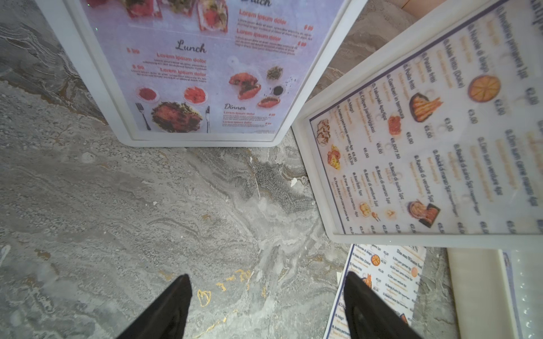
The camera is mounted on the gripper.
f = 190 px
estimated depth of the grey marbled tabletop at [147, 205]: 0.19 meters.
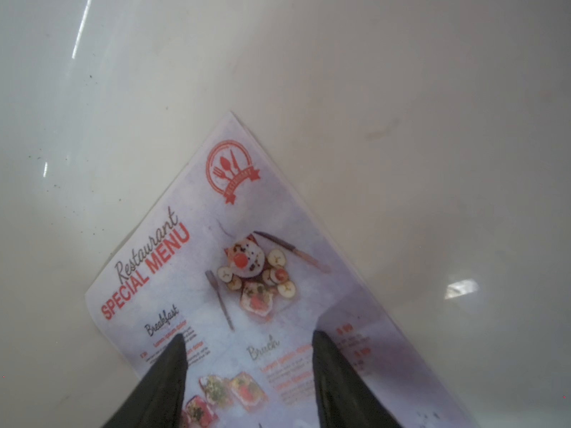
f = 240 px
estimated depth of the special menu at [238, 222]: 0.10 meters.
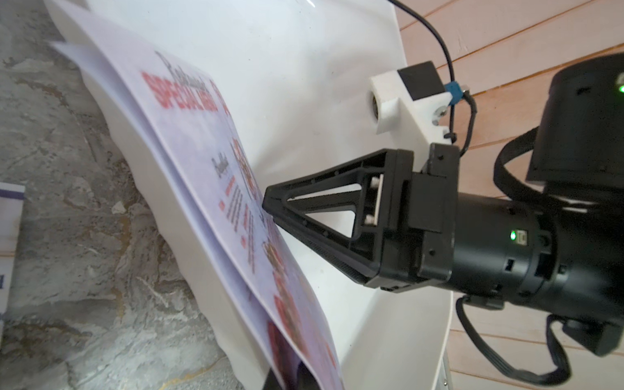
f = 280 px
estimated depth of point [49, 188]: 0.11 meters.
